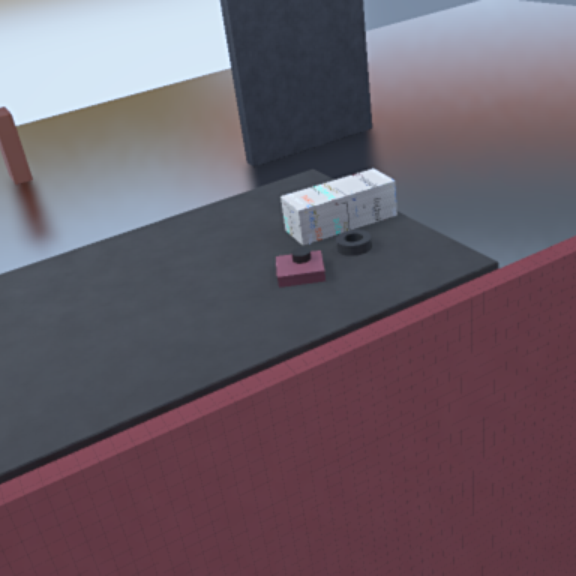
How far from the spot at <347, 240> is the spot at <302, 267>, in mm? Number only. 125
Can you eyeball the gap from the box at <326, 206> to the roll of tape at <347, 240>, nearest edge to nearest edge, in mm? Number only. 32
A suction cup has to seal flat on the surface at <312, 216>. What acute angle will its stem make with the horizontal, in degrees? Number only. 0
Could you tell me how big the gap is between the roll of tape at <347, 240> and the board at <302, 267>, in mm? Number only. 36
